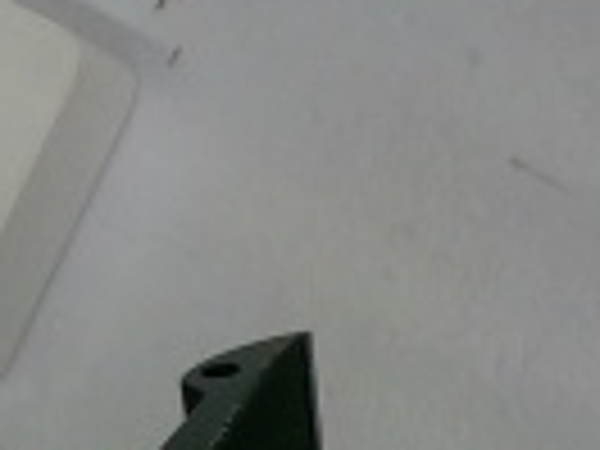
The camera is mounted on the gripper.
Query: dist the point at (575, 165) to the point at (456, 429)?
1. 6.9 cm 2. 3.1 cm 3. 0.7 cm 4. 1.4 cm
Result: 1. 6.9 cm
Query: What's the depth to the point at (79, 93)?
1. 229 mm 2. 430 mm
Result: 1. 229 mm
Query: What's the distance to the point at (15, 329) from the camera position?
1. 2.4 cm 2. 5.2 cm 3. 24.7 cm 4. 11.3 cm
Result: 3. 24.7 cm
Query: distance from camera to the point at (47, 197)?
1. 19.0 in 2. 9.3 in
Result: 2. 9.3 in
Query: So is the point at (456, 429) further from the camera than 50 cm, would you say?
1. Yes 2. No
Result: 2. No
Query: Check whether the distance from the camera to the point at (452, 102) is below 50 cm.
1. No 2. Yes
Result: 2. Yes
